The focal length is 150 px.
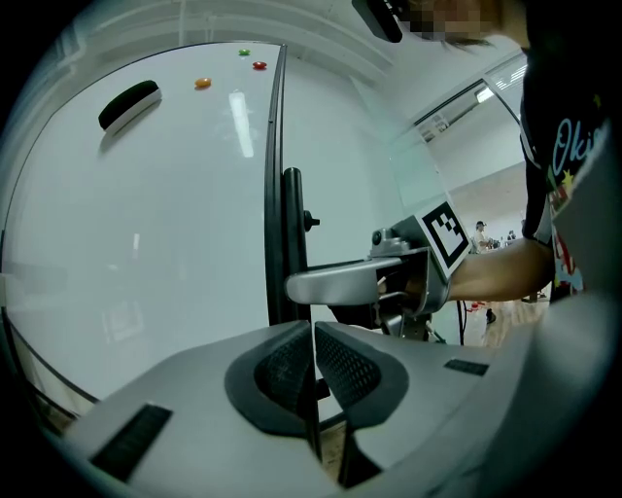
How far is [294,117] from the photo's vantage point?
76.5 centimetres

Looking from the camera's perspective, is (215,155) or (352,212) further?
(352,212)

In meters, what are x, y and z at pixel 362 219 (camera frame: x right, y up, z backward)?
(0.308, 0.170, -0.829)

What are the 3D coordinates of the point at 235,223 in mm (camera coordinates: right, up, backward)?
(-293, 97, -531)

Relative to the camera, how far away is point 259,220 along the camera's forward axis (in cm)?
58.0

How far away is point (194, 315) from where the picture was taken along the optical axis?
1.324 feet

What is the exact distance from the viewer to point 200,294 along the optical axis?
1.403 ft

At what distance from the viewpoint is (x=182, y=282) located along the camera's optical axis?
0.406 metres

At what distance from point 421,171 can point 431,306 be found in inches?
51.63

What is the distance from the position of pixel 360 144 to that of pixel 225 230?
112.8 cm

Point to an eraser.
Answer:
(130, 105)

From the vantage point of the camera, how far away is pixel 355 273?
0.380ft

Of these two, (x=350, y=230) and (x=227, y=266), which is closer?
(x=227, y=266)

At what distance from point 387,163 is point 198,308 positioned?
1554 mm

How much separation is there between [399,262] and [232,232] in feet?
1.819

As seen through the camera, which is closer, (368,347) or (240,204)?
(368,347)

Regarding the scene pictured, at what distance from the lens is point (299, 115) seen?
2.581ft

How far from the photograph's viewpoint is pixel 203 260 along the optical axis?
454 millimetres
